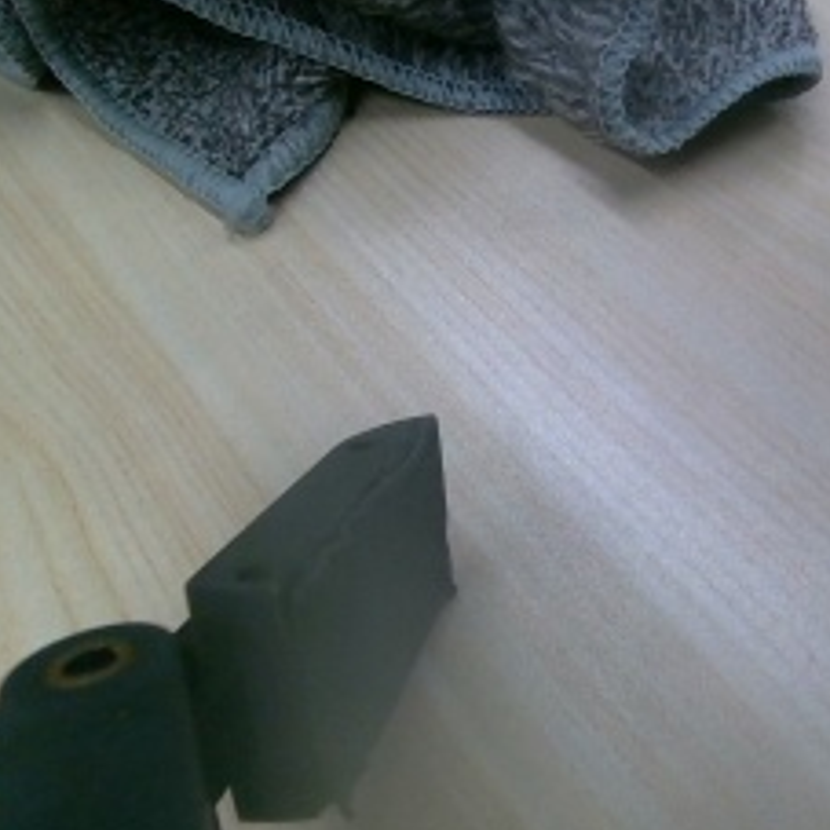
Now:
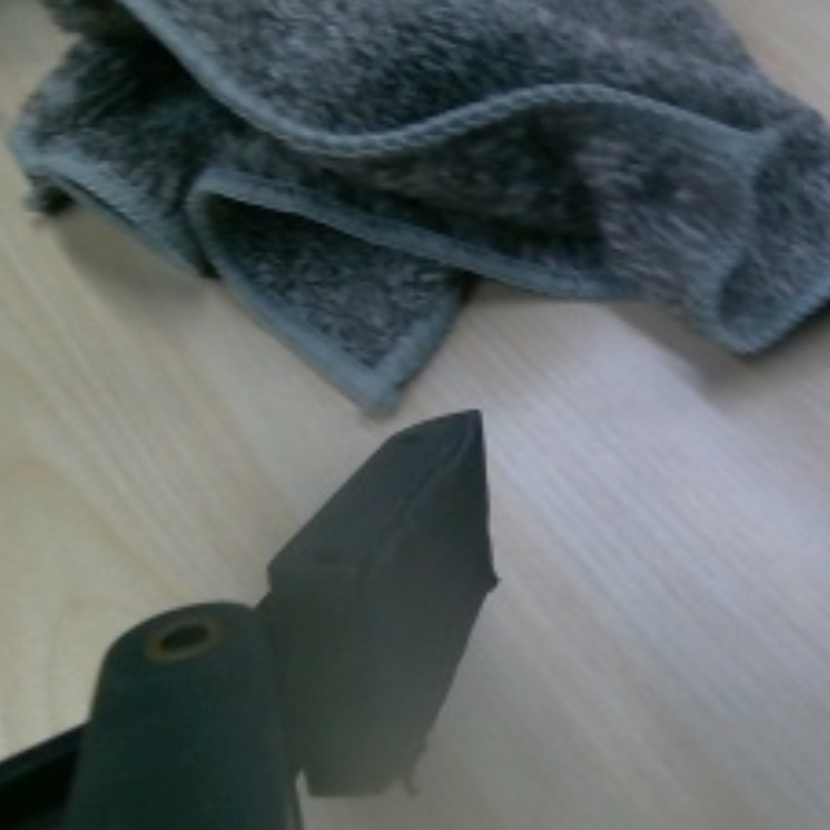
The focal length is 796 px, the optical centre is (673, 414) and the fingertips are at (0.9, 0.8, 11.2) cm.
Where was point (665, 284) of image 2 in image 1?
[568, 83]
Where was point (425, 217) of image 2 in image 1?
[297, 7]
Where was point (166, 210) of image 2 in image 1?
out of view
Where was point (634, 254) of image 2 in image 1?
[534, 51]
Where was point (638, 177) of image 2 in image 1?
out of view
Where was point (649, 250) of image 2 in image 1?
[550, 47]
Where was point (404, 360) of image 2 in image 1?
[276, 169]
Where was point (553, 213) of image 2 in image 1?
[445, 10]
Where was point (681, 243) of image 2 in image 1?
[584, 33]
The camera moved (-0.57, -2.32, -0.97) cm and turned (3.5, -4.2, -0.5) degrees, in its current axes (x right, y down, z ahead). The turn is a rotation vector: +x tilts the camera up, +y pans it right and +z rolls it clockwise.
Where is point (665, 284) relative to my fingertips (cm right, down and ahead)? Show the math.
In image 1: (568, 83)
Lens distortion: small
Without the rotation = (568, 83) rotated by (-3.5, 4.2, 0.5) degrees = (631, 140)
Disparity in y = 140 − 284 = -144 px
Pixels from centre = 140 − 414 = -274 px
Depth = (focal length × move down − pixels from centre × move ahead) / disparity = (796 × (-2.32) − (-274) × (-0.97)) / (-144) = (-1846.72 − 265.78) / (-144) = -2112.5 / (-144) = 14.7 cm
Right of the camera = (x − centre x) × depth / focal length = (665 − 673) × 14.7 / 796 = -0.1 cm
Down from the camera = (y − centre y) × depth / focal length = (284 − 414) × 14.7 / 796 = -2.4 cm
From the fingertips = (right, down, depth) − fingertips = (-0.1, -2.4, 14.7) − (0.9, 0.8, 11.2) = (-1.0, -3.2, 3.5) cm
Would closing now pinch that exact spot? no
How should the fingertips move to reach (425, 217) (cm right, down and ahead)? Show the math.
In image 1: (297, 7)
Lens distortion: small
Without the rotation = (297, 7) rotated by (-3.5, 4.2, 0.5) degrees = (379, 75)
Disparity in y = 75 − 217 = -142 px
Pixels from centre = 75 − 414 = -339 px
Depth = (focal length × move down − pixels from centre × move ahead) / disparity = (796 × (-2.32) − (-339) × (-0.97)) / (-142) = (-1846.72 − 328.83) / (-142) = -2175.55 / (-142) = 15.3 cm
Right of the camera = (x − centre x) × depth / focal length = (425 − 673) × 15.3 / 796 = -4.8 cm
Down from the camera = (y − centre y) × depth / focal length = (217 − 414) × 15.3 / 796 = -3.8 cm
From the fingertips = (right, down, depth) − fingertips = (-4.8, -3.8, 15.3) − (0.9, 0.8, 11.2) = (-5.7, -4.6, 4.1) cm
Would closing now pinch that exact spot? no
